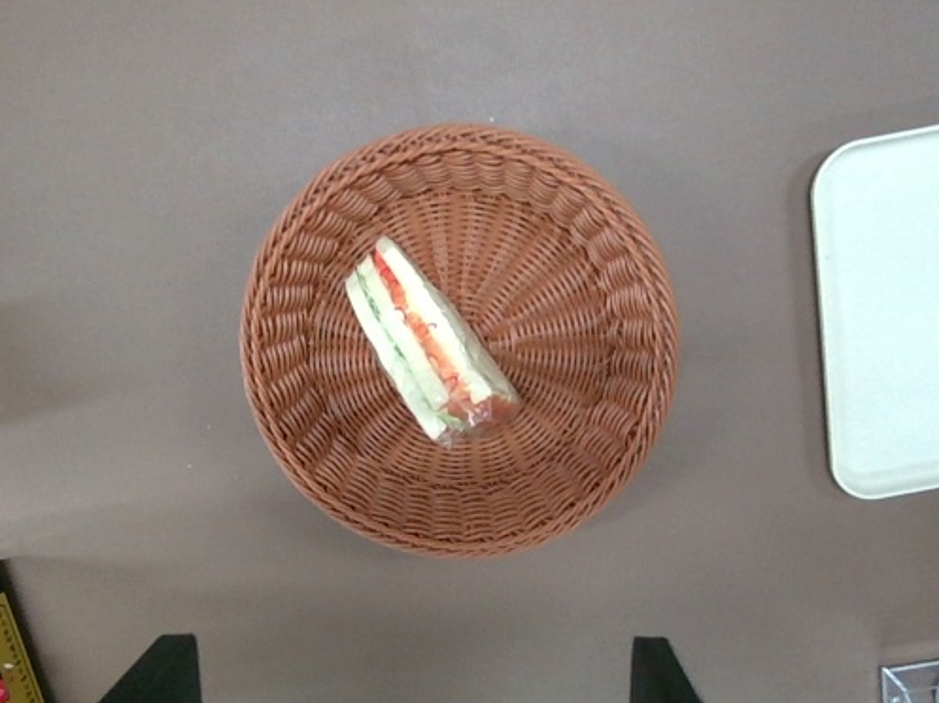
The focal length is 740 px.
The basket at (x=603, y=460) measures 0.291 m across.
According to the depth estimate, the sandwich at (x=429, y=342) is 0.444 m from the camera.
